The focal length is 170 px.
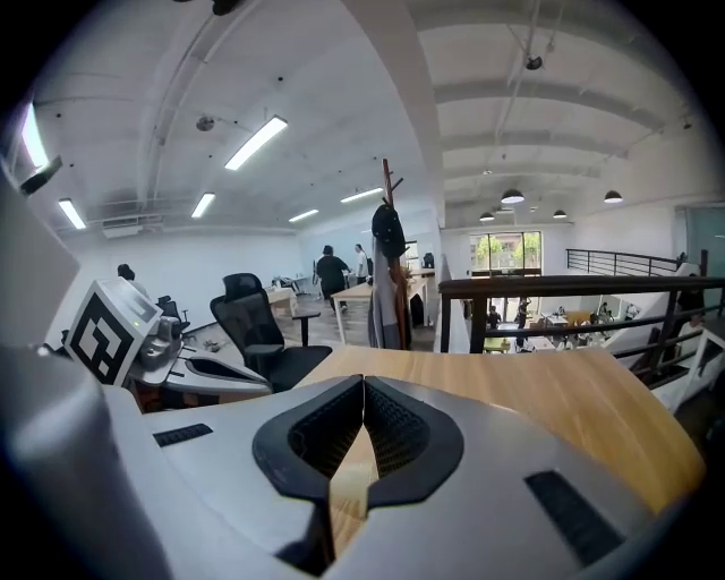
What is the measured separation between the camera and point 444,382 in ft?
1.52

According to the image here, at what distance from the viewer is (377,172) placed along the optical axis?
13.335 ft

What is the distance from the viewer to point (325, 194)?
4821mm

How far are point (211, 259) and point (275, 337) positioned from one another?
443.0cm

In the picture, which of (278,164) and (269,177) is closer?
(278,164)

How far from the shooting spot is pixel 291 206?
5.12 metres

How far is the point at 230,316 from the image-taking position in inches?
35.12

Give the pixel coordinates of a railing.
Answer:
[566, 290]

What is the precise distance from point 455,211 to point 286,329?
21.048 feet

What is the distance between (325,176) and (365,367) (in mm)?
4771

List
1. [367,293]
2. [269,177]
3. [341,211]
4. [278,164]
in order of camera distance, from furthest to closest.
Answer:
[341,211]
[269,177]
[278,164]
[367,293]

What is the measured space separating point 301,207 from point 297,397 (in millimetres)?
6146

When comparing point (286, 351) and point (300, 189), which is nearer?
point (286, 351)

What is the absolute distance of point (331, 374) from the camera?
1.901 ft

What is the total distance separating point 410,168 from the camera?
156.77 inches

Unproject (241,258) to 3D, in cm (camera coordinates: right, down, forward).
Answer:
(-365.2, -98.1, 440.0)

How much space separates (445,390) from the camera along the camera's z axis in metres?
0.43

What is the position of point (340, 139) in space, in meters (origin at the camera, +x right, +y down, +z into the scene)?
(-0.455, -2.902, 2.601)
